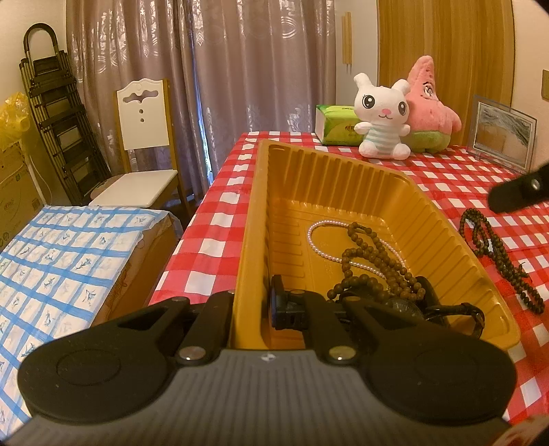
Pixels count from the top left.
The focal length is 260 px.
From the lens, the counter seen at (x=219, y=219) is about 0.334 meters away.
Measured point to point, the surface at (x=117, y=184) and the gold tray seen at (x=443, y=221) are 1.482 meters apart.
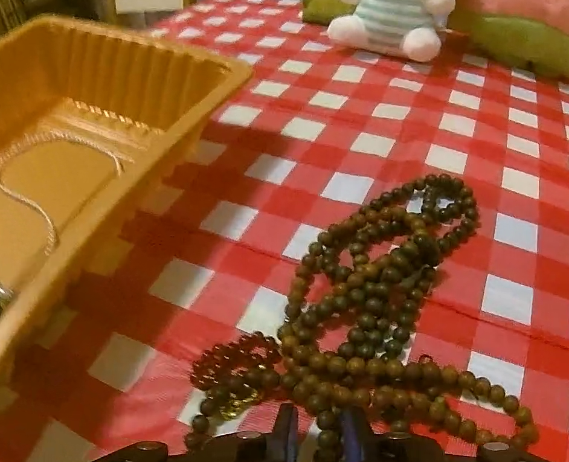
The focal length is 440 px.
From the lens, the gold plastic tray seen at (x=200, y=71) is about 0.307 meters away.
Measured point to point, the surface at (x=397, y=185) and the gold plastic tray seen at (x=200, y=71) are 0.159 meters apart.
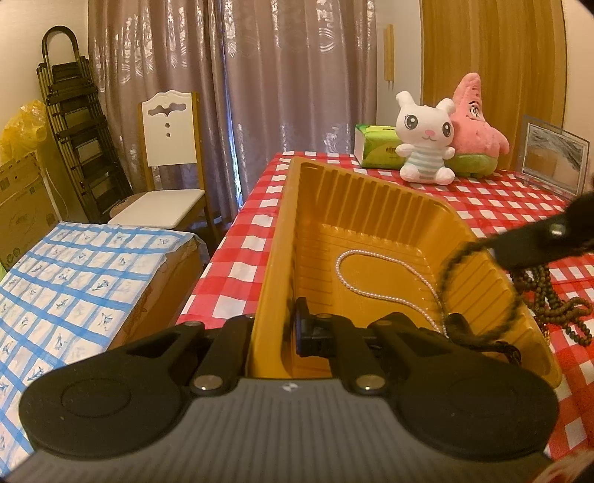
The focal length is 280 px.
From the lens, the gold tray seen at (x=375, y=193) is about 0.311 meters away.
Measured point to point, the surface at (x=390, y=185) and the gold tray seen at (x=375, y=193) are 0.022 meters apart.
